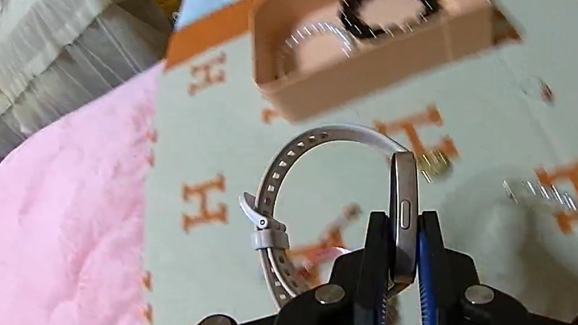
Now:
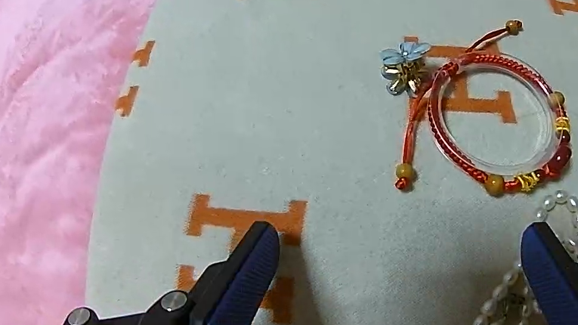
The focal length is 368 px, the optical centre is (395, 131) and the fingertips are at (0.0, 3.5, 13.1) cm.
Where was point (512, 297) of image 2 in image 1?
out of view
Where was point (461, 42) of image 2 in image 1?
[311, 240]
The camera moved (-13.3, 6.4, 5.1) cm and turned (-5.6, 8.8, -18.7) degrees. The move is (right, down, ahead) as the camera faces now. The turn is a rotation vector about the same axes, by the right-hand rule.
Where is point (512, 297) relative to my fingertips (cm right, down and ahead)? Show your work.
Same point in image 1: out of view, so can't triangulate
Depth by eye ≈ 11.7 cm
Right of the camera ≈ 4.2 cm
Down from the camera ≈ 5.9 cm
Offset = (right, down, depth) - fingertips = (4.2, 5.9, 11.7) - (0.0, 3.5, 13.1) = (4.2, 2.4, -1.4) cm
If I closed now, would that point be between the fingertips? no
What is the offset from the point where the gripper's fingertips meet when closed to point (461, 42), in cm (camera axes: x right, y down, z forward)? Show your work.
Same point in image 1: (311, 240)
Lens distortion: small
Without the rotation = (311, 240) rotated by (5.6, -8.8, 18.7) degrees = (226, 164)
Shift in x = 226 - 461 = -235 px
Pixels from centre = 226 - 395 = -169 px
Depth = (focal length · move right - pixels from centre · move ahead) / shift = (368 · (-13.3) - (-169) · 5.1) / (-235) = (-4894.4 - (-861.9)) / (-235) = -4032.5 / (-235) = 17.2 cm
Right of the camera ≈ 3.2 cm
Down from the camera ≈ -4.3 cm
Offset = (right, down, depth) - fingertips = (3.2, -4.3, 17.2) - (0.0, 3.5, 13.1) = (3.2, -7.8, 4.1) cm
If I closed now, would that point be between the fingertips? no
